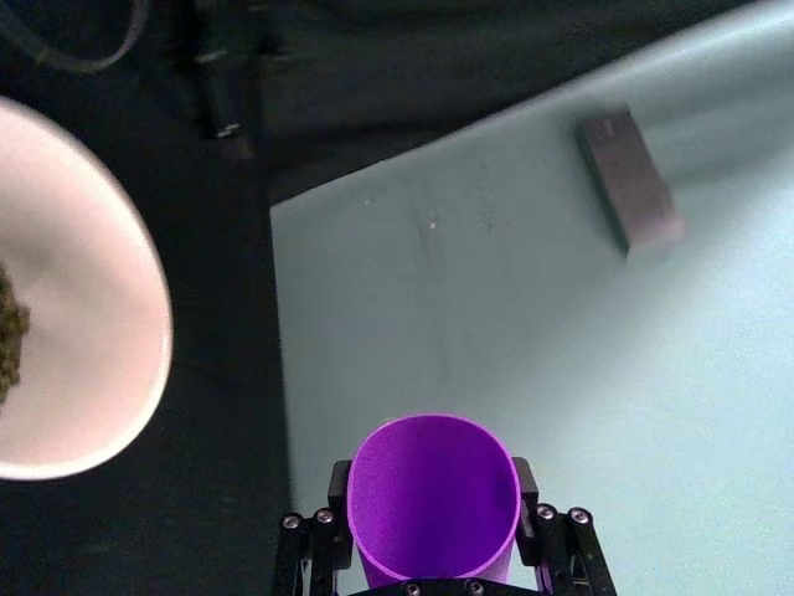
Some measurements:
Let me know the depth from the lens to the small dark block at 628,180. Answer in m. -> 0.790m
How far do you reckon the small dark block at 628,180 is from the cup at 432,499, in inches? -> 30.1in
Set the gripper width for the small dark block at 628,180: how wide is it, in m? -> 0.094m
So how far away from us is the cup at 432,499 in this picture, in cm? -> 16.9cm
